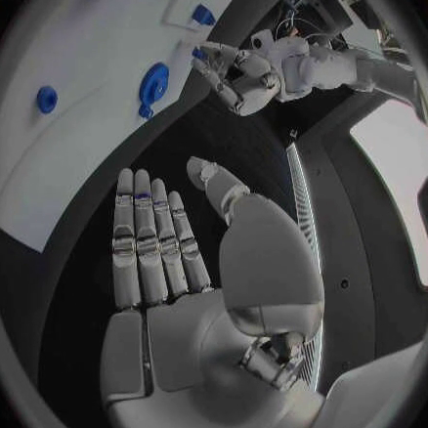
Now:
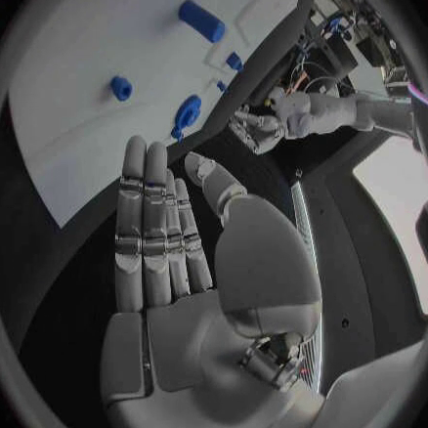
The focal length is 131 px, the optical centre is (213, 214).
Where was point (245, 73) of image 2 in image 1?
[224, 31]
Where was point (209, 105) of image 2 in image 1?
[181, 71]
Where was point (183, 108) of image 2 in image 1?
[146, 81]
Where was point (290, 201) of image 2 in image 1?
[286, 163]
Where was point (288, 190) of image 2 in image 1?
[283, 151]
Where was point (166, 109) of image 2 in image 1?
[124, 90]
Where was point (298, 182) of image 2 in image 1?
[293, 142]
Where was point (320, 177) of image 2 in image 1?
[315, 137]
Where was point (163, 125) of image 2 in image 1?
[126, 107]
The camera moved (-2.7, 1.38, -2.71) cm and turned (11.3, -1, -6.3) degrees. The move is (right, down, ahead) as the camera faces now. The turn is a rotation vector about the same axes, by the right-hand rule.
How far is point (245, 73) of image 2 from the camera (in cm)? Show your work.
Match in image 1: (224, 31)
Lens distortion: too large to triangulate
Depth ≈ 31.6 cm
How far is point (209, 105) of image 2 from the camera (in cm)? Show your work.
Match in image 1: (181, 71)
Lens distortion: too large to triangulate
Depth ≈ 29.3 cm
